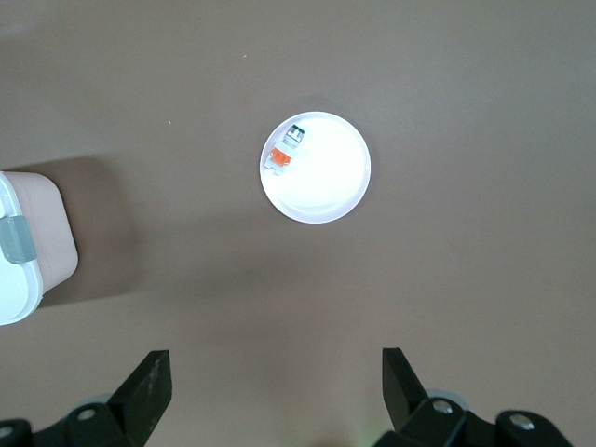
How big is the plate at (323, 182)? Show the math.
Actual span ≈ 18.3 cm
Edge pixels: (315, 112), (315, 223)
Apparent span = 223 - 112 = 111 px
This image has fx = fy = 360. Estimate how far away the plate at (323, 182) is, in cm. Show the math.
Depth = focal length * actual span / apparent span = 360 * 18.3 / 111 = 59.4 cm
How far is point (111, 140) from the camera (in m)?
0.615
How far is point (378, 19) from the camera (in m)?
0.569
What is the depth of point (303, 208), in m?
0.623
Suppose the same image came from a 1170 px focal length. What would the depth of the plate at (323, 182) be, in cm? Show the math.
Depth = focal length * actual span / apparent span = 1170 * 18.3 / 111 = 192.9 cm
